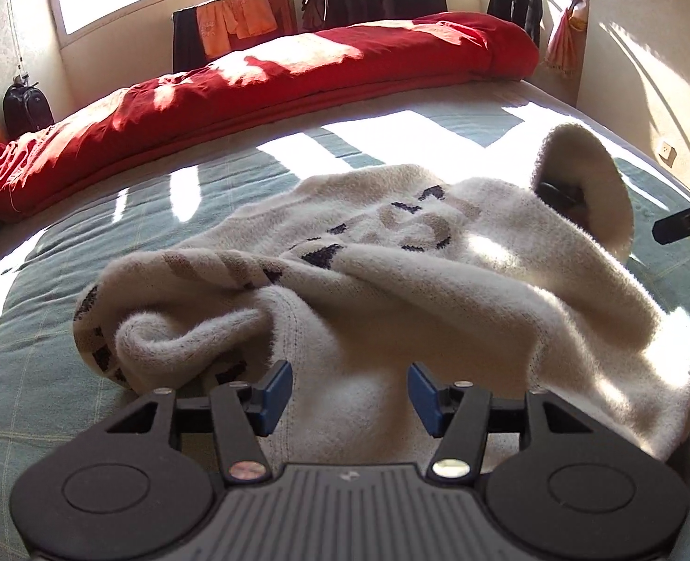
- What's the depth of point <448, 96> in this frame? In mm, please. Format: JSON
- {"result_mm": 733}
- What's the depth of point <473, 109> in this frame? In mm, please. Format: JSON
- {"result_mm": 674}
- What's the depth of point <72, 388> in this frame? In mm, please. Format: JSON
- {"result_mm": 278}
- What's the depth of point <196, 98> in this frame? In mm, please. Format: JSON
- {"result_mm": 651}
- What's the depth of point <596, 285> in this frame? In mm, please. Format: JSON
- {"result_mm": 246}
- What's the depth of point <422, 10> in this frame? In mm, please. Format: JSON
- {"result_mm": 1641}
